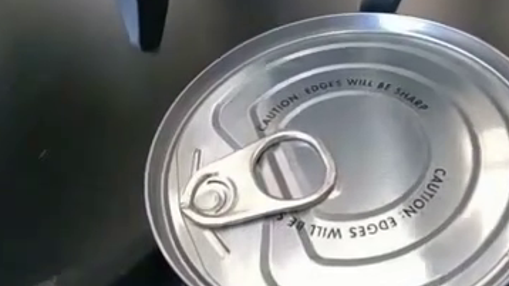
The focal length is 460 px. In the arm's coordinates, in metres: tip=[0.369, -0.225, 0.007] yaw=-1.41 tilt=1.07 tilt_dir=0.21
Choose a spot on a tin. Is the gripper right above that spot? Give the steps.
Tin: pixel (354, 188)
Spot straight below the gripper: (358, 240)
Error right in the image ≈ 0.000 m
Error up in the image ≈ -0.009 m (measured parallel to the ground, though from here the point appears above the landing spot)
Image right, in the arm's axes = (cos(yaw), sin(yaw)) = (cos(-1.41), sin(-1.41)) = (0.160, -0.987)
Image up, in the arm's axes = (-sin(yaw), cos(yaw)) = (0.987, 0.160)
Move = error right * image right + error up * image up = 0.000 * (0.160, -0.987) + (-0.009) * (0.987, 0.160) = (-0.009, -0.001) m
Target = tip + move = (0.369, -0.225) + (-0.009, -0.001) = (0.360, -0.226) m
Length of the move = sqrt((-0.009)^2 + (-0.001)^2) = 0.009 m
Lined up (within 0.02 m)? 0.009 < 0.02, so yes
